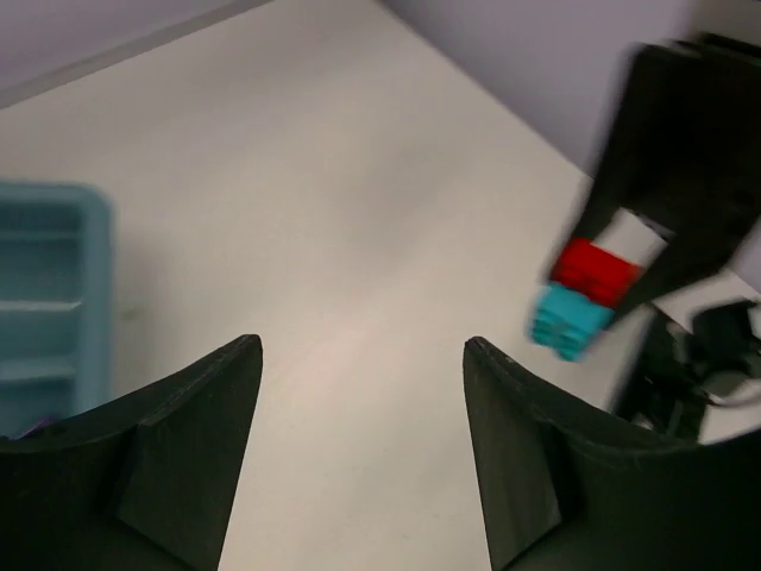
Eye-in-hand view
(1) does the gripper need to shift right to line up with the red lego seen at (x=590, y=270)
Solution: yep
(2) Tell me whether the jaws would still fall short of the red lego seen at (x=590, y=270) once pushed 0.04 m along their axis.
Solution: yep
